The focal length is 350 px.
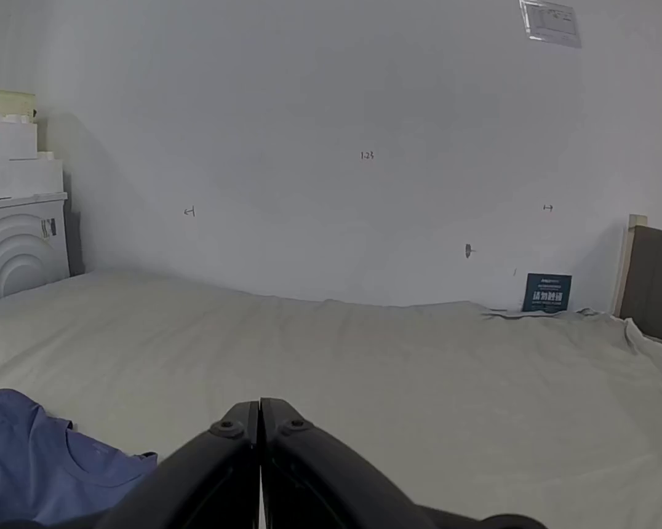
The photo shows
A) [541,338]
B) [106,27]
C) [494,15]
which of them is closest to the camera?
[541,338]

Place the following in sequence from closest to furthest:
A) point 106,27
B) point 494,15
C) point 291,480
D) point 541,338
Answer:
point 291,480 < point 541,338 < point 494,15 < point 106,27

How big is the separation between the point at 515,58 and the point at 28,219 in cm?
183.7

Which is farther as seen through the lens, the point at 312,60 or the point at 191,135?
the point at 191,135

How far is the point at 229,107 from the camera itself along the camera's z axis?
109.8 centimetres

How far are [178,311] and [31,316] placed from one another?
43.6cm

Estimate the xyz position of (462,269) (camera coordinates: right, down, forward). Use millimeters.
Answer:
(428, 17, 1095)

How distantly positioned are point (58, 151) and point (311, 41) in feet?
4.213

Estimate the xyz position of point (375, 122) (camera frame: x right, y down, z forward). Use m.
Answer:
(0.151, -0.442, 1.040)

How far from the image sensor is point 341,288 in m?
1.169

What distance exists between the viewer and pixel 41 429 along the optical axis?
1.118 ft

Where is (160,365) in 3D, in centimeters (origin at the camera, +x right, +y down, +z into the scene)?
(-32.7, 20.2, 61.1)

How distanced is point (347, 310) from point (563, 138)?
900 mm

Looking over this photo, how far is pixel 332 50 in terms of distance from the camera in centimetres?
100.4

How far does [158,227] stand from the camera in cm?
124.3

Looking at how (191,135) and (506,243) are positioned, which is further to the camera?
(191,135)

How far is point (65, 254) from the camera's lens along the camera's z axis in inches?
47.11

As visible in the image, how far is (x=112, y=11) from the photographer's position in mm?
1061

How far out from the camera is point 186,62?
1.078m

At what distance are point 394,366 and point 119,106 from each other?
1.393 meters

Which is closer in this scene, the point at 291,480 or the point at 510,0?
the point at 291,480

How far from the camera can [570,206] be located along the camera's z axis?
99.4 cm

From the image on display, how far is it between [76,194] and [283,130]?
1.036 metres
